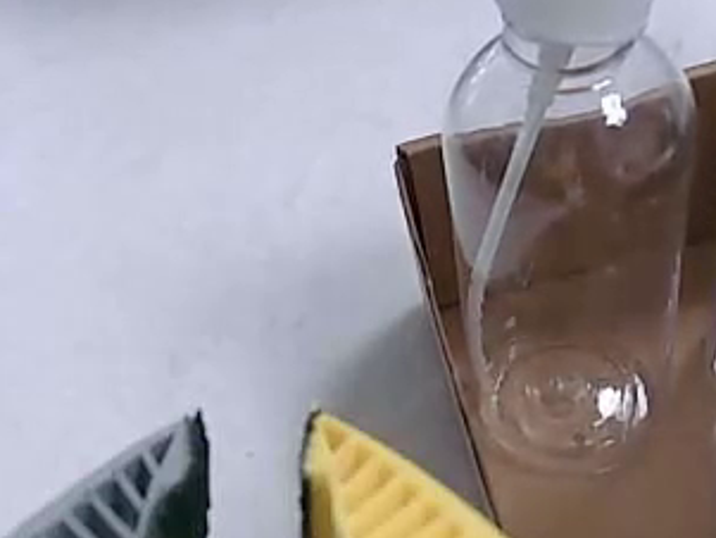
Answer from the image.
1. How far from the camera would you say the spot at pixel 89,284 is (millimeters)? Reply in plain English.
Maybe 288 millimetres.
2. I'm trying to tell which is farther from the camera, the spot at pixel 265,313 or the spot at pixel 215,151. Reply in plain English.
The spot at pixel 215,151 sits farther back.
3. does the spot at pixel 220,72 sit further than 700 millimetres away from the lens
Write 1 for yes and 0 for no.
0
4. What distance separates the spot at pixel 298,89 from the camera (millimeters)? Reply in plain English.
Roughly 328 millimetres from the viewpoint.
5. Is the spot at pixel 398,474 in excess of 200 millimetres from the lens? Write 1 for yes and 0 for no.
0
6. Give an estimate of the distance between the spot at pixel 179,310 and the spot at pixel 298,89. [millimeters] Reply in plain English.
I'd say 88 millimetres.
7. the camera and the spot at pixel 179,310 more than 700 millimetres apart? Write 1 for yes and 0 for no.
0
